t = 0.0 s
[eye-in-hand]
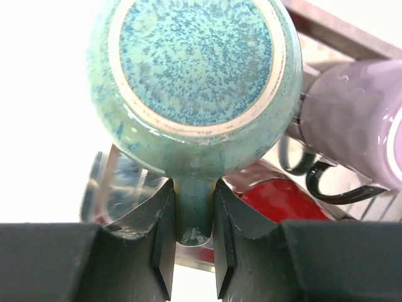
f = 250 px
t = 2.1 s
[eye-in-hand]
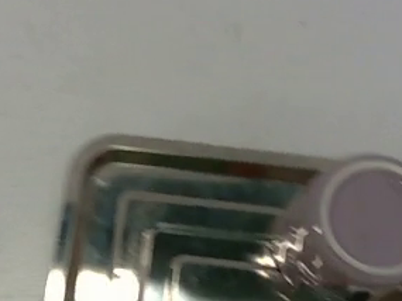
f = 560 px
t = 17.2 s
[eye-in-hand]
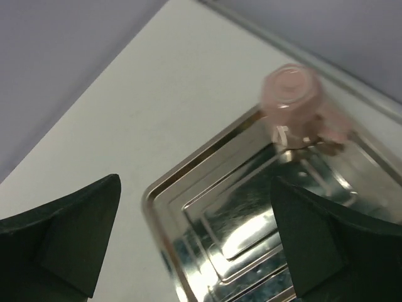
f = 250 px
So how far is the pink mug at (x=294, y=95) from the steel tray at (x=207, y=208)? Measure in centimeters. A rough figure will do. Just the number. 21
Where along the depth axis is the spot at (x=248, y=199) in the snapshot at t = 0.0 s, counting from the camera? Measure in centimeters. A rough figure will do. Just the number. 21
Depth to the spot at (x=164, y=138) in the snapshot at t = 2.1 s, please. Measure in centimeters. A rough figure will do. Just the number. 43
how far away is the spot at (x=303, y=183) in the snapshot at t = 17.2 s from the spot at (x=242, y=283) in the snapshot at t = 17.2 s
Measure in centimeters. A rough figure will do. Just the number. 16
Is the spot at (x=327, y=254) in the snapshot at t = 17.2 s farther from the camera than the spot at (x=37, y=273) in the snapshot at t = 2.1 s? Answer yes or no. no
